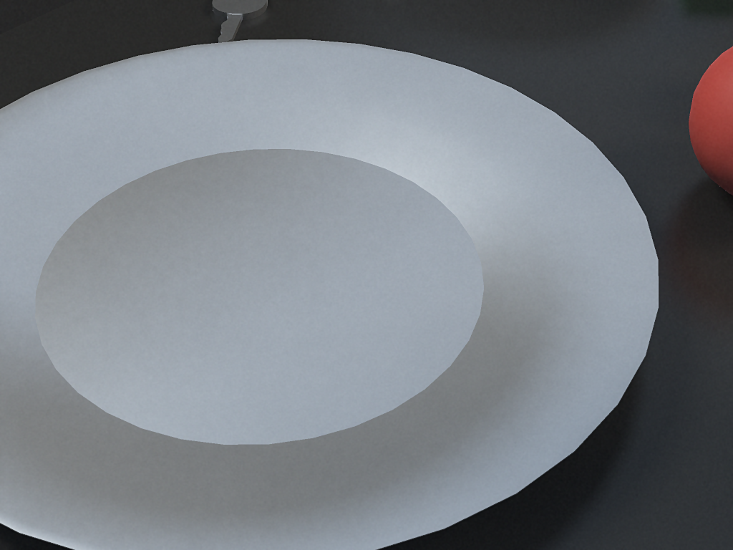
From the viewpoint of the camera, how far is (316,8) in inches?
21.80

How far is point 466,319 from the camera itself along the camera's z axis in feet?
1.299

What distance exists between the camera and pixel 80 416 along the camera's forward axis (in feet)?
1.190

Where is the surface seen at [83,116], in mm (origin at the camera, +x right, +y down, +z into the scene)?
(-104, -58, 465)

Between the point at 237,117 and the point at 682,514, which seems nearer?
the point at 682,514

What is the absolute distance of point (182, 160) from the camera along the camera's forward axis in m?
0.461

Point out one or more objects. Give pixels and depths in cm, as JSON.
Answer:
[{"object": "plate", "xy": [301, 298], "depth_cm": 40.4}]

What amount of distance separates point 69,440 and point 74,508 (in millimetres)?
31

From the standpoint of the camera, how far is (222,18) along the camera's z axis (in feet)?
1.798

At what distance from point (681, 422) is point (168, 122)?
0.218 metres

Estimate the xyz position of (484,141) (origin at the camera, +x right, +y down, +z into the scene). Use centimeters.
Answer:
(4.3, -4.8, 45.4)

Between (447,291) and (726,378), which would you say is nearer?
(726,378)

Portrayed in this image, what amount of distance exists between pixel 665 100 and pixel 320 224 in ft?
0.513

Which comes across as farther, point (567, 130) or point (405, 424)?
point (567, 130)

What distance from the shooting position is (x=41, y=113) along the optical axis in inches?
18.20

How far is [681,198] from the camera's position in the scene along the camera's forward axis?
449mm

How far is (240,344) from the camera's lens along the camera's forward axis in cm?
38.8

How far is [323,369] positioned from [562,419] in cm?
7.5
